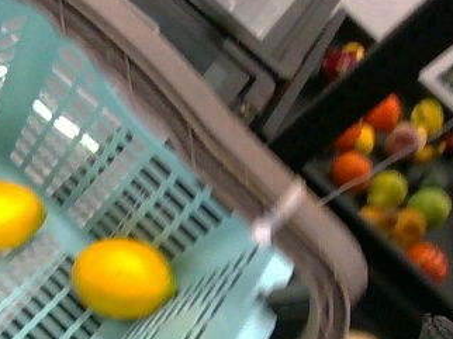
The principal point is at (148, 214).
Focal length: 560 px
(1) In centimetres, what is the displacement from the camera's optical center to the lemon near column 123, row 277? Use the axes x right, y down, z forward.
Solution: -2.1, 5.3, 45.9
